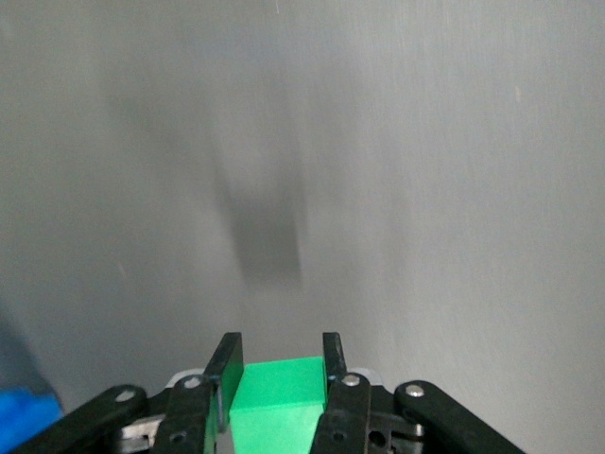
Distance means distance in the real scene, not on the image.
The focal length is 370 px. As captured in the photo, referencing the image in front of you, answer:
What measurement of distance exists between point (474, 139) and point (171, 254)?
0.188 meters

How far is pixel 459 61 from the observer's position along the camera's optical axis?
0.615 feet

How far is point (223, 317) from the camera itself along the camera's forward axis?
9.19 inches

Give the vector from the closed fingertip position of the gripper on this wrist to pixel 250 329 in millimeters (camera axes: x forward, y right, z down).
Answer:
(69, -25, 1)

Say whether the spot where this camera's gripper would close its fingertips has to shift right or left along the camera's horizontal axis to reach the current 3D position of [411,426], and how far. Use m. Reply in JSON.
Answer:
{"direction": "right", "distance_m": 0.040}

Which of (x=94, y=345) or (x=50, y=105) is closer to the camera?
(x=50, y=105)

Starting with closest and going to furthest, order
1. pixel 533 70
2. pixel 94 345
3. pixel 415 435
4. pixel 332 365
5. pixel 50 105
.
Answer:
pixel 415 435 → pixel 332 365 → pixel 533 70 → pixel 50 105 → pixel 94 345

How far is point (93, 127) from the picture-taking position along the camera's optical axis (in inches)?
8.48

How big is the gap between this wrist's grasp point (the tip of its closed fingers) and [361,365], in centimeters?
8.4

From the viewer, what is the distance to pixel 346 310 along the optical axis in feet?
0.735

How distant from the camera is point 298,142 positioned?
0.673 feet

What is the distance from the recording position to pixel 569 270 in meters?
0.204

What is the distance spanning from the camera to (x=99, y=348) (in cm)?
24.8

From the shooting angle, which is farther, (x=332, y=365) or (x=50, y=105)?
(x=50, y=105)

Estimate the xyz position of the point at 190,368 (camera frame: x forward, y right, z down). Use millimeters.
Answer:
(245, -77, 92)

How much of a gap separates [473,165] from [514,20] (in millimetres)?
73

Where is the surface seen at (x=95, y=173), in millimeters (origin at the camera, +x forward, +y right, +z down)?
(221, -128, -35)

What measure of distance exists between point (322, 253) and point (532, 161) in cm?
12.4

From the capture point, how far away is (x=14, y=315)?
0.817 feet

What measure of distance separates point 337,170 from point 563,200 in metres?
0.124

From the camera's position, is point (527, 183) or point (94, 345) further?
point (94, 345)

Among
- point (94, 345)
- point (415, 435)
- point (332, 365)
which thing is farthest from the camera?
point (94, 345)

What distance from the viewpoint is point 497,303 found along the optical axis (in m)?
0.213

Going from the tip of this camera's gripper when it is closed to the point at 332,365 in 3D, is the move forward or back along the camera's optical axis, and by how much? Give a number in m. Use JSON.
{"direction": "back", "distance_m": 0.034}

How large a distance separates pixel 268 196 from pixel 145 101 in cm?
8.9

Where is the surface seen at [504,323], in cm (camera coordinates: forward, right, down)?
(21.5, 11.8, 5.4)

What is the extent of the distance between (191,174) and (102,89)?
0.070 metres
